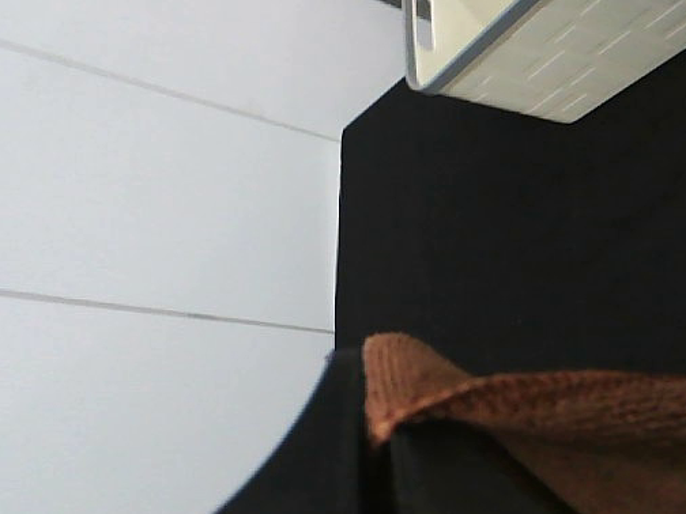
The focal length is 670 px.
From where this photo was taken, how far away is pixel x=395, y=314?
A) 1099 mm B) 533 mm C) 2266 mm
A
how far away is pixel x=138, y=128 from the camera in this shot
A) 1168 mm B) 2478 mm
A
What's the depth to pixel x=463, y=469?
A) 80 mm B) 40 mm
A
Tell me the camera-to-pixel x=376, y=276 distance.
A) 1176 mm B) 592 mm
A
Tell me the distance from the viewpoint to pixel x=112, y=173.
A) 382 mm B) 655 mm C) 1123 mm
C
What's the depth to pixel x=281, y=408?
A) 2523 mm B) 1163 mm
B
